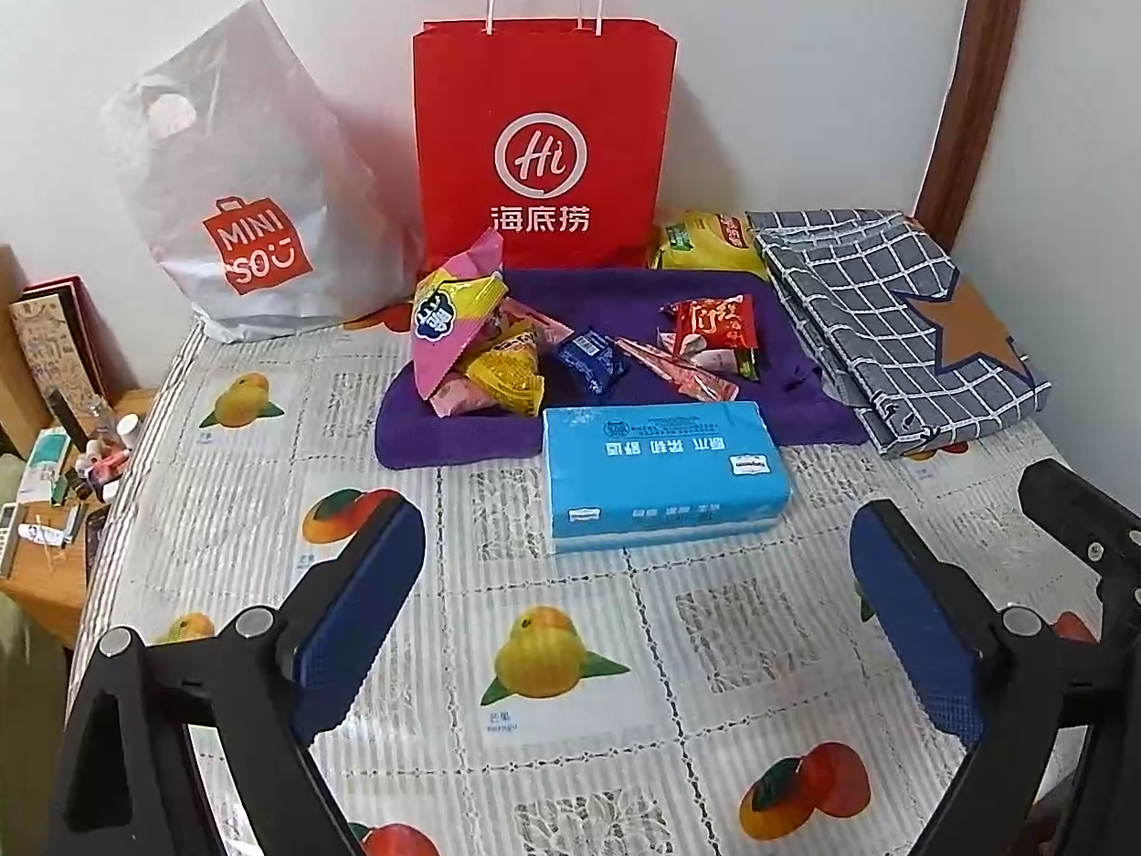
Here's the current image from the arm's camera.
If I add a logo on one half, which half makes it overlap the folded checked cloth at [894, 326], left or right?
right
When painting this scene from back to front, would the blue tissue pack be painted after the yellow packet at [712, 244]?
yes
